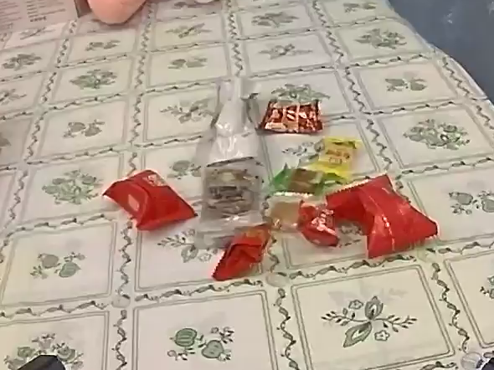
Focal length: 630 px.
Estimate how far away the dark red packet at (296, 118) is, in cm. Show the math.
Actual size ~ 5.0 cm
Edge pixels: (263, 117), (322, 119)
Apparent size = sqrt((322 - 263)**2 + (119 - 117)**2) = 59 px
Depth = focal length * actual size / apparent size = 630 * 5.0 / 59 = 53.4 cm
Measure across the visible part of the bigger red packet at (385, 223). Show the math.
Actual size ~ 6.2 cm
Edge pixels: (347, 185), (410, 248)
Apparent size = sqrt((410 - 347)**2 + (248 - 185)**2) = 89 px
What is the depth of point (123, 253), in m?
0.432
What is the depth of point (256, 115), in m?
0.536
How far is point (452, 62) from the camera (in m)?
0.599
